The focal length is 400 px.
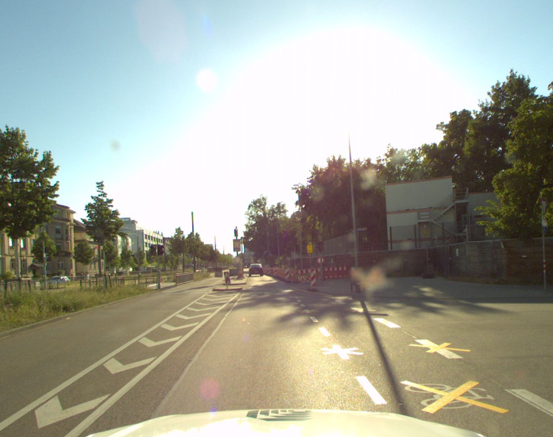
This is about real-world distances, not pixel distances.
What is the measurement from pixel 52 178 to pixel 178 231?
29097mm

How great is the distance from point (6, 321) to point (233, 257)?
28.0 meters

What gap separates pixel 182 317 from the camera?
1190cm

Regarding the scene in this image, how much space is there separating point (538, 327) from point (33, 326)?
1191 cm

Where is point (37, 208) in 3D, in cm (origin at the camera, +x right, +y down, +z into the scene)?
(-840, -32, 1405)

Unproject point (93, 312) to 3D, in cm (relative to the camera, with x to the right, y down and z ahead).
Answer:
(-640, 327, 1361)

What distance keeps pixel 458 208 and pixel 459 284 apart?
67.5 feet

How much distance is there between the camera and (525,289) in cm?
1684

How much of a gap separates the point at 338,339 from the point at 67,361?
190 inches

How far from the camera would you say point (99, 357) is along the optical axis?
6743mm

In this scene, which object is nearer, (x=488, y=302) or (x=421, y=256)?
(x=488, y=302)

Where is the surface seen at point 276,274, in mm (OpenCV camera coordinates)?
(44, 6574, 46461)

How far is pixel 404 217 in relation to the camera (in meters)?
38.7

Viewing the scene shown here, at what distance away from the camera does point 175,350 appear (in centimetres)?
704

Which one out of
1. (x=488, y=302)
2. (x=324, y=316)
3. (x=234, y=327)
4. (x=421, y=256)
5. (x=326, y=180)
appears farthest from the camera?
(x=326, y=180)

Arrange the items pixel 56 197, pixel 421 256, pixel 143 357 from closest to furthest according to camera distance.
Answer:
1. pixel 143 357
2. pixel 56 197
3. pixel 421 256

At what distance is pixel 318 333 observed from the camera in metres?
8.34

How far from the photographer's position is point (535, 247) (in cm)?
1889

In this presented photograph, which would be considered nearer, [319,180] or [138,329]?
[138,329]

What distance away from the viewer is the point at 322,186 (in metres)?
56.0

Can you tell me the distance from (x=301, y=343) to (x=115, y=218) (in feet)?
61.9

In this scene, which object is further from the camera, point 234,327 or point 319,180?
point 319,180

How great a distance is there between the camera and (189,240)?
173ft
